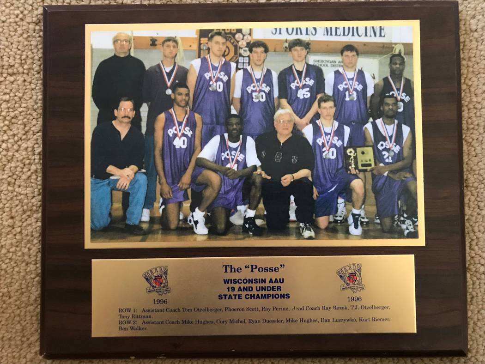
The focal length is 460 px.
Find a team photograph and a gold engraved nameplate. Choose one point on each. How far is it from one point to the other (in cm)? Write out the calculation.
Team photograph: at (254, 135), depth: about 26.1 cm
Gold engraved nameplate: at (254, 296), depth: about 25.4 cm
Offset in the image plane: about 9.0 cm
Depth offset = 26.1 - 25.4 = 0.7 cm
Straight-line distance = sqrt(offset in the image plane^2 + depth offset^2) = sqrt(9.0^2 + 0.7^2) = 9.0 cm
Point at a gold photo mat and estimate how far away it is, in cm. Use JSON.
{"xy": [256, 243], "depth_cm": 25.6}
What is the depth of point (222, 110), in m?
0.26
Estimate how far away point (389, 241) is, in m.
0.26
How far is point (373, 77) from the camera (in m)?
0.26
